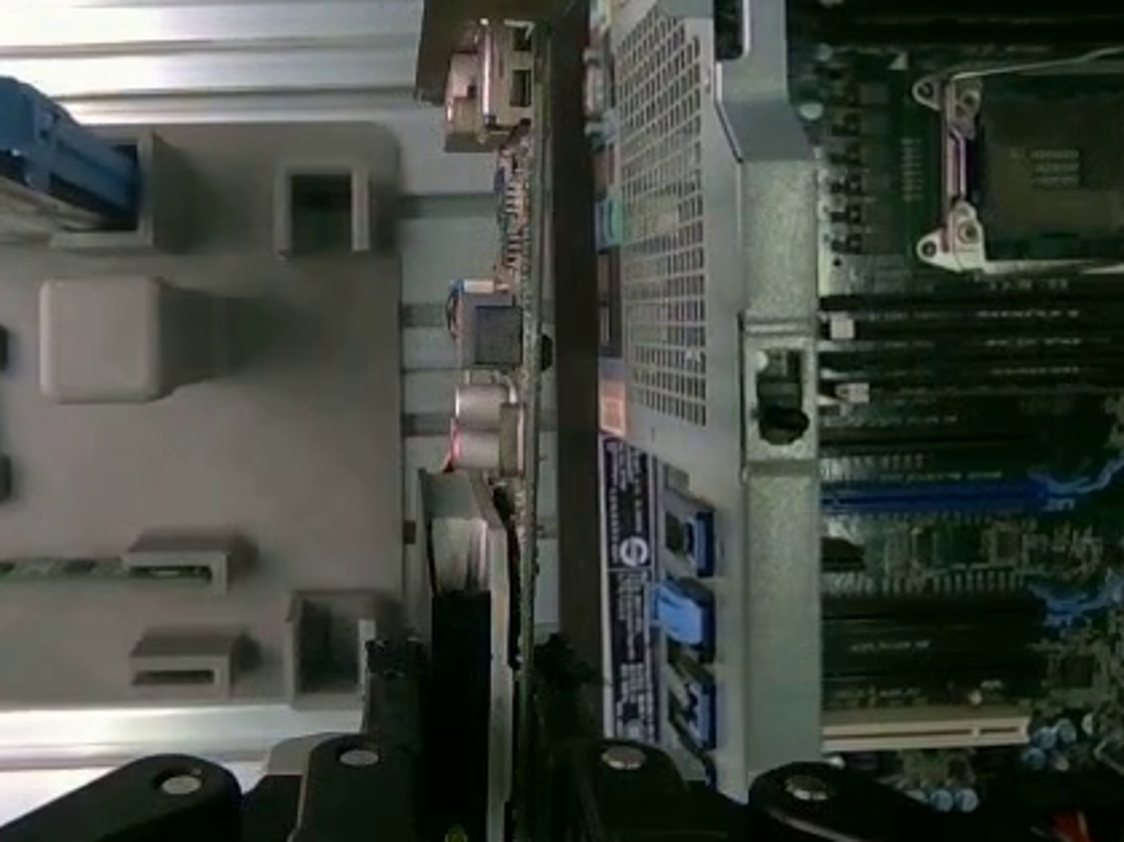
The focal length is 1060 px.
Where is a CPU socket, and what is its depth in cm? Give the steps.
Pixel: (1066, 178)
Edge pixels: (1055, 62), (1064, 269)
Size in the image = √((1064 − 1055)² + (269 − 62)²) = 207 px
Actual size ≈ 7.3 cm
Distance = focal length × actual size ÷ size in the image = 1060 × 7.3 ÷ 207 = 37.4 cm
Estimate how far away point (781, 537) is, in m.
0.221
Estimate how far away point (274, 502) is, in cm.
38.2
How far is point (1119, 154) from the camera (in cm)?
37.0
